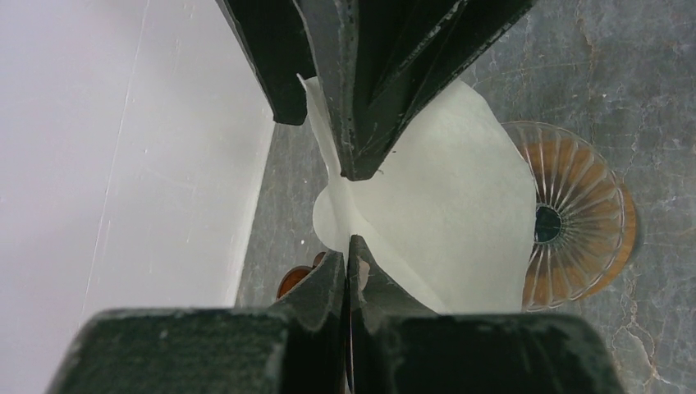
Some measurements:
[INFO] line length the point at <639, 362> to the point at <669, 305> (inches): 2
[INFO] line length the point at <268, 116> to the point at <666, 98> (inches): 23
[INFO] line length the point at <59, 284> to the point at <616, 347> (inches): 27
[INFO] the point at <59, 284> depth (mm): 506
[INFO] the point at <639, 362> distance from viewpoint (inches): 11
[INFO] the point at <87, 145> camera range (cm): 50
